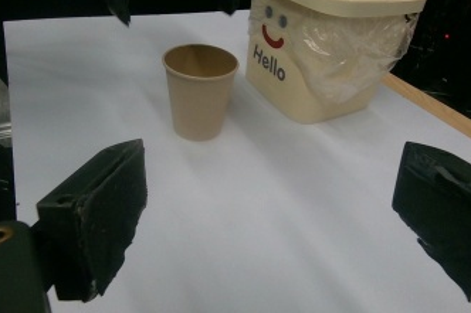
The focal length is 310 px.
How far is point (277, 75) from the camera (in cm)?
37.6
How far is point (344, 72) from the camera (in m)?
0.332
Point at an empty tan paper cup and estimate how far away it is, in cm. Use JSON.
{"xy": [200, 91], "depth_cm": 28.4}
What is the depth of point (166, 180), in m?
0.284
